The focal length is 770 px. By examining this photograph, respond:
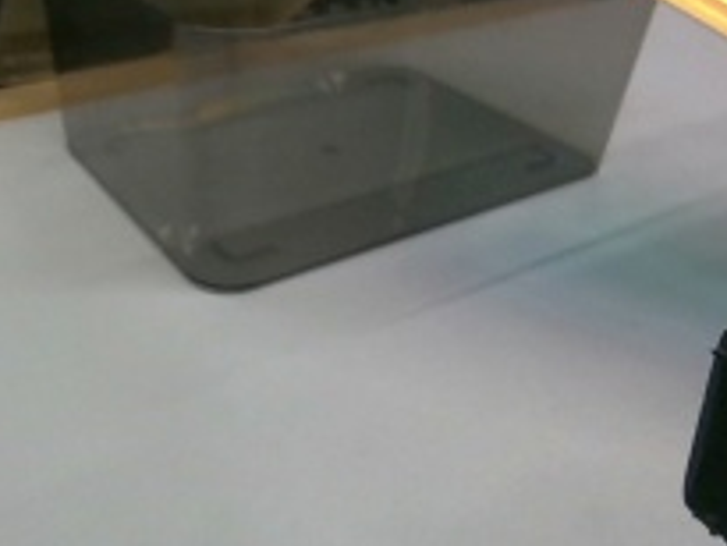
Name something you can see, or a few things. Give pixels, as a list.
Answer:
- clear plastic box (338, 97)

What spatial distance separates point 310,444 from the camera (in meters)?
0.231

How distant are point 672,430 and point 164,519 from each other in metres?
0.159

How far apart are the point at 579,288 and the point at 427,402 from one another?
0.096 metres

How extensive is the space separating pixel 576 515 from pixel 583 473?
0.017 metres

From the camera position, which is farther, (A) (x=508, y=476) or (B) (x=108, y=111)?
(B) (x=108, y=111)

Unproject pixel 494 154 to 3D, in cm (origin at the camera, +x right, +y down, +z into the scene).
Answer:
(5.3, -4.9, 34.0)

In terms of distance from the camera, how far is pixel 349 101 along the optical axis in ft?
0.899

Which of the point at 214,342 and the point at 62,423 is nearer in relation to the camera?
the point at 62,423

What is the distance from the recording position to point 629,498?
23.0cm

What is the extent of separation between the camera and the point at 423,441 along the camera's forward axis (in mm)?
238

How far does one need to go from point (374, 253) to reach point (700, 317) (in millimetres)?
123

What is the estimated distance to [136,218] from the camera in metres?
0.317

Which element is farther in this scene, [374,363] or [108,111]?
[108,111]

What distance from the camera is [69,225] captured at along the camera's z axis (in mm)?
317

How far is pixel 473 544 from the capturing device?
0.209m

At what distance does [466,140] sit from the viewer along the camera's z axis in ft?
1.062

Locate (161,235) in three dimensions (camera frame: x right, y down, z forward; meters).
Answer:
(-0.081, -0.015, 0.300)
